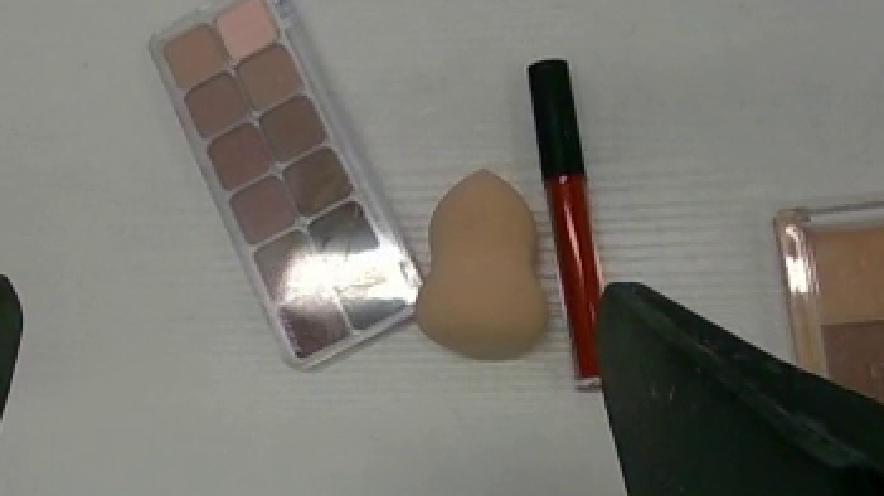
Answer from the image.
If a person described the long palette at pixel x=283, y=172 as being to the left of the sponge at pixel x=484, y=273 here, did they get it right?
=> yes
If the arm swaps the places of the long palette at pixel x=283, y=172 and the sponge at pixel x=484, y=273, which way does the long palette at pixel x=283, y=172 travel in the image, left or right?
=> right
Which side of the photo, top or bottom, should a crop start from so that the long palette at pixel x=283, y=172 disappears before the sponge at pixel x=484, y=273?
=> top
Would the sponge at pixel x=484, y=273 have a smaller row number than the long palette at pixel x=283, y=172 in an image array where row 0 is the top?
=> no
